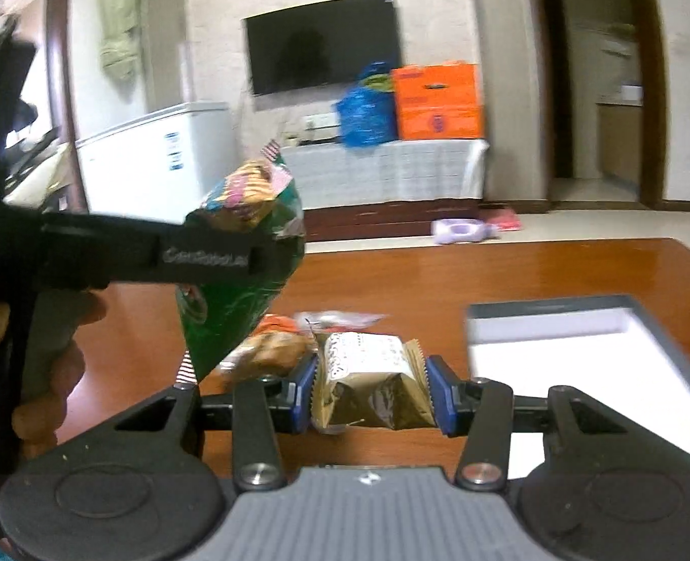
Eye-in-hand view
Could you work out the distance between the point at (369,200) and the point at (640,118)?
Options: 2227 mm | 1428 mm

2227 mm

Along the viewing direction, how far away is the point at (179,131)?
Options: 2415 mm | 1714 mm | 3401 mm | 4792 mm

1714 mm

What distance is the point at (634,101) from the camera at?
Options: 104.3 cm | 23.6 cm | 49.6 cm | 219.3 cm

219.3 cm

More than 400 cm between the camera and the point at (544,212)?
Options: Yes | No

No

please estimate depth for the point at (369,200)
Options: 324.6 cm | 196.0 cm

196.0 cm

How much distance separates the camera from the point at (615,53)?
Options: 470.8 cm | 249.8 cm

249.8 cm

